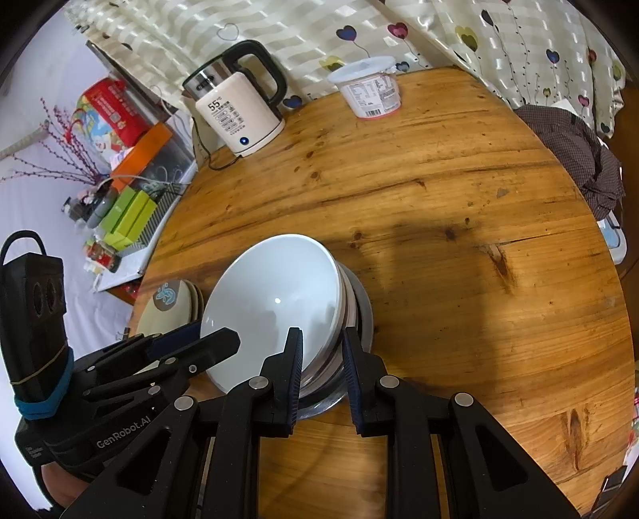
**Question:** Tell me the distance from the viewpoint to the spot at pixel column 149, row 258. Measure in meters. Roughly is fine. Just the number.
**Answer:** 0.56

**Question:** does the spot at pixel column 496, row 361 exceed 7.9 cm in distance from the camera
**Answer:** yep

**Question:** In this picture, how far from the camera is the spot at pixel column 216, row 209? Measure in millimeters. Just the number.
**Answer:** 421

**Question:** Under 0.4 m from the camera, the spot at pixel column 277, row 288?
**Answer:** yep

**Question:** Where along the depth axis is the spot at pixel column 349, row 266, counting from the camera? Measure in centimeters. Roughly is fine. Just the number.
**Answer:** 23

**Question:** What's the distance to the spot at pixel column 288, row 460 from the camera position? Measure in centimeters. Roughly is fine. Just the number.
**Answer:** 16

